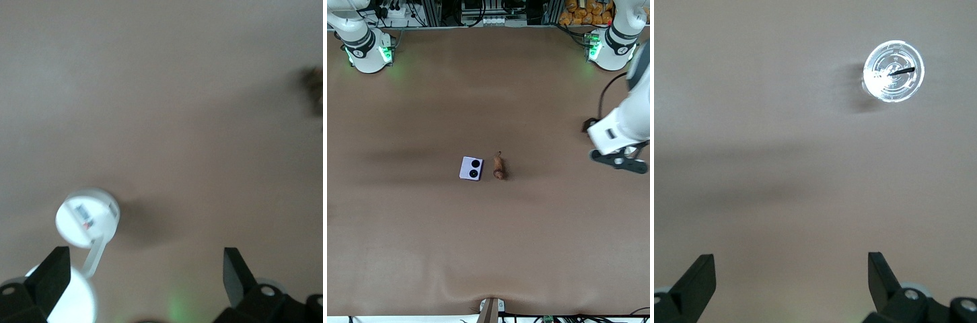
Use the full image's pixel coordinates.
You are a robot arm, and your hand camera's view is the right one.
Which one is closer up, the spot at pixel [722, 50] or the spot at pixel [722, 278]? The spot at pixel [722, 50].
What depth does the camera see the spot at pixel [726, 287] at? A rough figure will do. 0.66 metres.
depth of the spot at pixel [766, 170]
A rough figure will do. 0.60 metres.
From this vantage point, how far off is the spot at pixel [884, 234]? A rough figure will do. 0.63 metres.
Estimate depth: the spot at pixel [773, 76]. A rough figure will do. 0.56 metres.
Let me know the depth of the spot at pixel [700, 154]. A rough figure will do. 0.60 metres.
